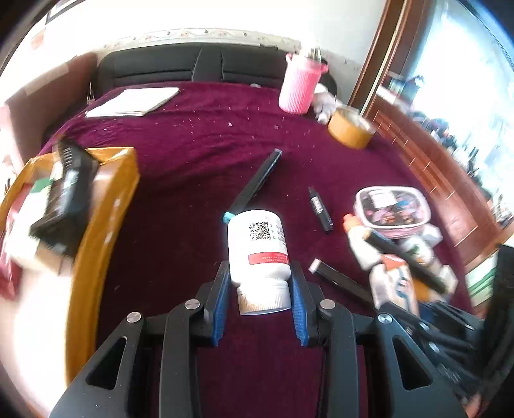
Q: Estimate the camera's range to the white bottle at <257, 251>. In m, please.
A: 0.105 metres
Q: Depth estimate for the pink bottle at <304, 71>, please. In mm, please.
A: 335 millimetres
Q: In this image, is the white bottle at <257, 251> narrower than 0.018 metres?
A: no
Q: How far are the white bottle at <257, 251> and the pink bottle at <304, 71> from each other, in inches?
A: 16.5 inches
